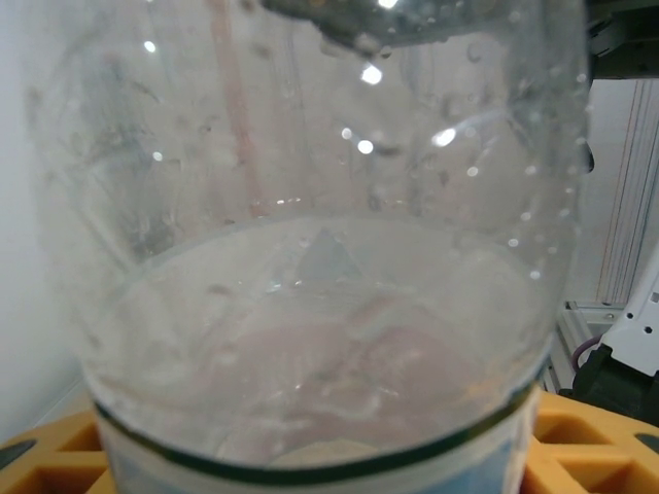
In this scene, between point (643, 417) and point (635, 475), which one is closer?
point (635, 475)

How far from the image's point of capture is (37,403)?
2.212ft

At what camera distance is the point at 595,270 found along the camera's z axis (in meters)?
0.661

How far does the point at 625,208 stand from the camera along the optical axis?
1.992 feet

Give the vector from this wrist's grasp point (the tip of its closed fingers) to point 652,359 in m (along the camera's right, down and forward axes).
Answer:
(0.289, 0.068, 0.258)

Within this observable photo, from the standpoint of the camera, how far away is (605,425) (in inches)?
2.54

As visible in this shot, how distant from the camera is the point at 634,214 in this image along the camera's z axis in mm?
608

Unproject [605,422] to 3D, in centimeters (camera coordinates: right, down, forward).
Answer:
(4.6, 2.9, 6.6)

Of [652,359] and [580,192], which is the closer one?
[652,359]

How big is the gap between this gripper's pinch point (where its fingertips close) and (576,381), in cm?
40.7

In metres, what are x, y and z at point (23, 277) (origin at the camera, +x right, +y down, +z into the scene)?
(-0.499, 0.054, 0.655)

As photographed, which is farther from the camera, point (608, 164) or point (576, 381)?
point (608, 164)

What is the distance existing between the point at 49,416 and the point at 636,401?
75.9cm

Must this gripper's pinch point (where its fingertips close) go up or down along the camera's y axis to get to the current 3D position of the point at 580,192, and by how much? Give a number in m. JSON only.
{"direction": "up", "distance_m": 0.112}

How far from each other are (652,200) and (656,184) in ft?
0.078

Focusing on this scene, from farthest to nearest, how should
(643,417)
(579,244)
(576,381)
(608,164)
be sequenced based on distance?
(579,244)
(608,164)
(576,381)
(643,417)

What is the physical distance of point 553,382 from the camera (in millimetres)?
548

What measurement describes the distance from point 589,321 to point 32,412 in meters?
0.932

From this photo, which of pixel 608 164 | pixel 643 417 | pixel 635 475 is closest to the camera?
pixel 635 475

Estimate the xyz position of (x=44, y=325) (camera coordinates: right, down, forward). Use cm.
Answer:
(-48.7, 14.1, 68.9)

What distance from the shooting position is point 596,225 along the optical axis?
0.630m

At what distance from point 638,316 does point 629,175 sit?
321 millimetres

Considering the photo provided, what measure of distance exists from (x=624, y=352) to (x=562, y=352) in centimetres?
24.4

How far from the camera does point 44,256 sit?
2.266 ft

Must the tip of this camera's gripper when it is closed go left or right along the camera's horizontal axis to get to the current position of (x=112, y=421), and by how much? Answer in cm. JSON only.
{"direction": "left", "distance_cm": 4.0}

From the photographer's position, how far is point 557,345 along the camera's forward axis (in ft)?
1.991

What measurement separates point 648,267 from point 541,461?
1.367ft
